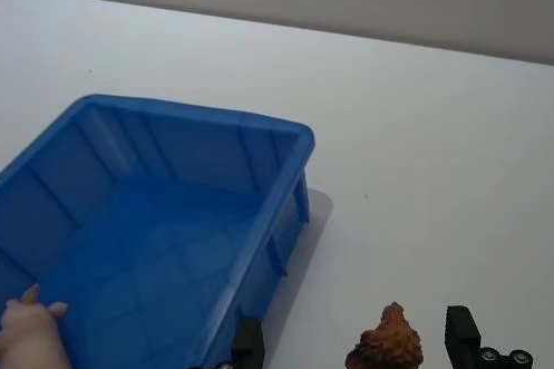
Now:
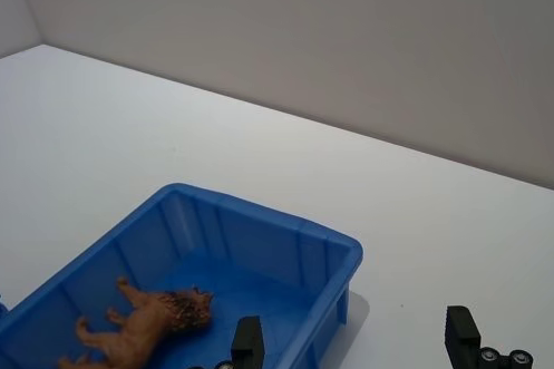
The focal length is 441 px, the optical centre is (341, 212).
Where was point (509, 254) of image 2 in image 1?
[473, 129]
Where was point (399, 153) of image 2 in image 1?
[345, 42]
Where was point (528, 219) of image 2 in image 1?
[489, 91]
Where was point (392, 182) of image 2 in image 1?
[342, 73]
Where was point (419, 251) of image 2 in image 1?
[378, 139]
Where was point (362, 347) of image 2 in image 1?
[329, 242]
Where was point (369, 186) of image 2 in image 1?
[317, 81]
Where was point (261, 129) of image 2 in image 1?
[189, 37]
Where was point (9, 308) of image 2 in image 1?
out of view
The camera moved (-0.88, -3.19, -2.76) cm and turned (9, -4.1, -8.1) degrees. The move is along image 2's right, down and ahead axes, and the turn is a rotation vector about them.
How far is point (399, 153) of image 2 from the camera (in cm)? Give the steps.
Match in image 1: (345, 42)
Lens distortion: small
Without the rotation = (345, 42) rotated by (-9, 4.1, 8.1) degrees = (394, 121)
Disparity in y = 121 − 153 = -32 px
Pixels from centre = 121 − 212 = -91 px
Depth = (focal length × move down − pixels from centre × move ahead) ÷ disparity = (441 × (-3.19) − (-91) × (-2.76)) ÷ (-32) = (-1406.79 − 251.16) ÷ (-32) = -1657.95 ÷ (-32) = 51.8 cm
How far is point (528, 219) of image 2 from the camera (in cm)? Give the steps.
Match in image 1: (489, 91)
Lens distortion: small
Without the rotation = (489, 91) rotated by (-9, 4.1, 8.1) degrees = (531, 185)
Disparity in y = 185 − 219 = -34 px
Pixels from centre = 185 − 212 = -27 px
Depth = (focal length × move down − pixels from centre × move ahead) ÷ disparity = (441 × (-3.19) − (-27) × (-2.76)) ÷ (-34) = (-1406.79 − 74.52) ÷ (-34) = -1481.31 ÷ (-34) = 43.6 cm
